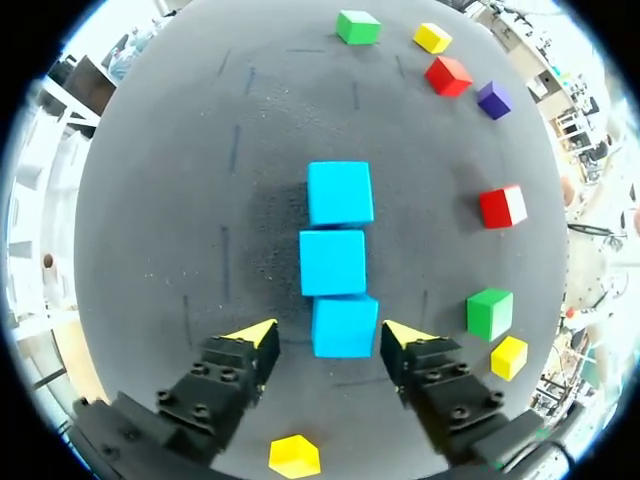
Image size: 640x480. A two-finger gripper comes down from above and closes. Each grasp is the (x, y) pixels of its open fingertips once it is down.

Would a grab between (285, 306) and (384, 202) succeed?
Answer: Yes

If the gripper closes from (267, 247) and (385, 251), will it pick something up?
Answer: Yes

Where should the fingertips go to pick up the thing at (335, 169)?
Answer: [[280, 258], [373, 258]]

